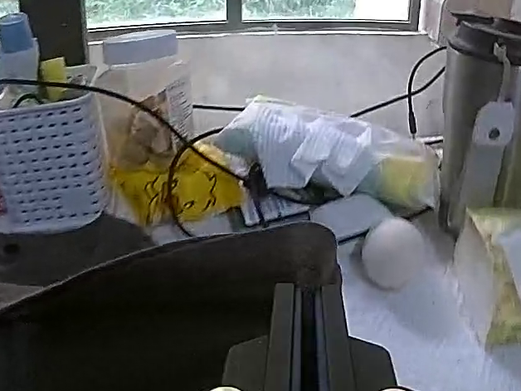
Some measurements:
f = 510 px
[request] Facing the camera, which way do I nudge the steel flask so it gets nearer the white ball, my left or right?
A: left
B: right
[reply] B: right
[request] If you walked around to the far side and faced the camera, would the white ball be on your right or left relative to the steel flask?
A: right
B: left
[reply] A: right
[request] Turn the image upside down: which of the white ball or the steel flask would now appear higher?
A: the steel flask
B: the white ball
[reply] B: the white ball
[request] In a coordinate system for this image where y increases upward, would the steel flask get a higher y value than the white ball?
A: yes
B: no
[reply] A: yes
